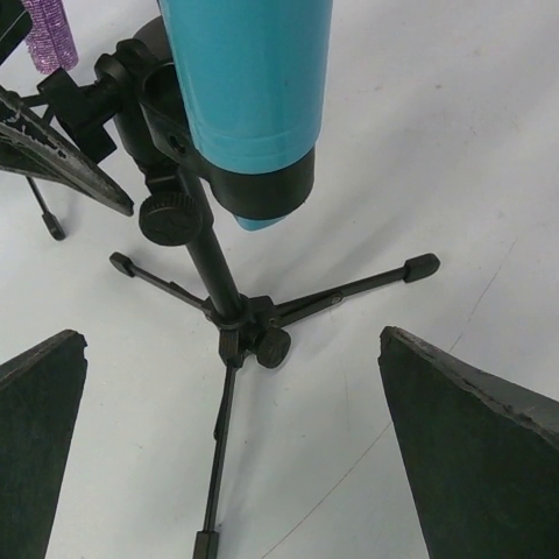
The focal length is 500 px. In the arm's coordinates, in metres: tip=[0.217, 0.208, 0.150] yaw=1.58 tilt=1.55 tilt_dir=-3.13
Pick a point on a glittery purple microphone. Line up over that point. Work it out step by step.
Glittery purple microphone: at (49, 40)
Going straight down, the gripper lands at: (293, 475)
Offset right in the picture ≈ -0.151 m
Offset up in the picture ≈ 0.305 m
Picture right, in the arm's axes = (cos(yaw), sin(yaw)) = (cos(1.58), sin(1.58)) = (-0.009, 1.000)
Picture up, in the arm's axes = (-sin(yaw), cos(yaw)) = (-1.000, -0.009)
Move = offset right × picture right + offset up × picture up = -0.151 × (-0.009, 1.000) + 0.305 × (-1.000, -0.009) = (-0.304, -0.154) m
Goal = tip + move = (0.217, 0.208) + (-0.304, -0.154) = (-0.087, 0.054) m
Distance to move = √((-0.304)² + (-0.154)²) = 0.341 m
Lined up already (within 0.02 m)? 0.341 ≥ 0.02, so no
